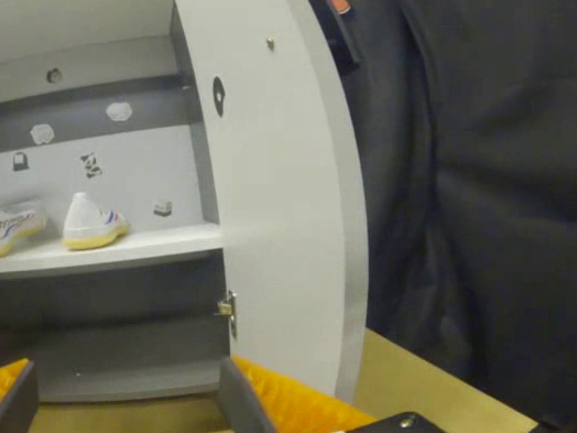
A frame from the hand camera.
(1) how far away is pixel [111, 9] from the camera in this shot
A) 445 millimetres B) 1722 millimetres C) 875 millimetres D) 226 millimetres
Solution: A
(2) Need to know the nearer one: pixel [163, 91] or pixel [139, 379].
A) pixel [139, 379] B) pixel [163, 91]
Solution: A
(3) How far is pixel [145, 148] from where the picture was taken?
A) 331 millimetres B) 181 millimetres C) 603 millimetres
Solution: C
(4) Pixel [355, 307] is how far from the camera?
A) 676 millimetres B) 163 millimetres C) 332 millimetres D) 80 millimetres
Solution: B
